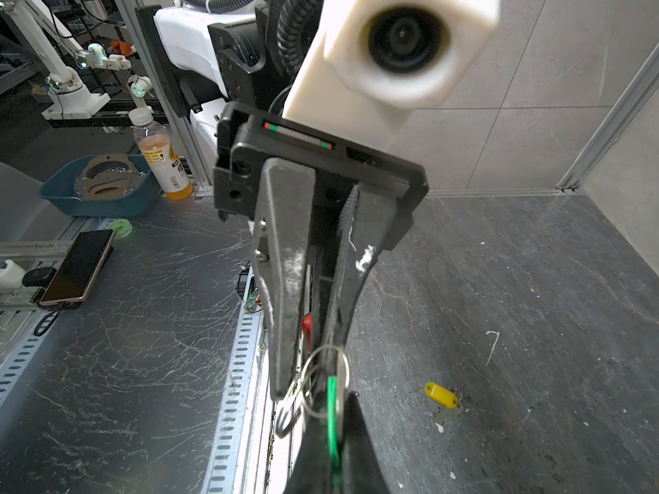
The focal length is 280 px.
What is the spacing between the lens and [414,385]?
437mm

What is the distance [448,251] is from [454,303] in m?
0.124

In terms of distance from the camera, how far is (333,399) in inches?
3.27

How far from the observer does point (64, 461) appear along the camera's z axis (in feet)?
1.282

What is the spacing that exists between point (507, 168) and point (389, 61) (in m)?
0.846

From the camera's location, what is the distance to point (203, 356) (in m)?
0.475

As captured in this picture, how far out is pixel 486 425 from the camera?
0.401 meters

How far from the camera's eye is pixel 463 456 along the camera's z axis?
1.244ft

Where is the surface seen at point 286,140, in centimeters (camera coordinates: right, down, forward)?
(-1.8, -4.1, 11.6)

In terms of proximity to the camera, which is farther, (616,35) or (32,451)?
(616,35)

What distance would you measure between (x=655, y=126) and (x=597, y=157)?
0.120 m

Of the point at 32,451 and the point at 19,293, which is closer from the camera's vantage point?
the point at 32,451

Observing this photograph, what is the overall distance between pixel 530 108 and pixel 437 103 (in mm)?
761

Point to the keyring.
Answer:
(332, 411)

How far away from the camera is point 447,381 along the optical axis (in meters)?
0.439

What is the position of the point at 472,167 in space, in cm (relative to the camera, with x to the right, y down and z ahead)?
(39.4, -20.4, 75.0)

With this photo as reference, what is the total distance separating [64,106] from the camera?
979 mm

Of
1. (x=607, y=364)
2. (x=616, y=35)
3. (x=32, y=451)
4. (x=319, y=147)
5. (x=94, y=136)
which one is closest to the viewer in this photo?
(x=319, y=147)
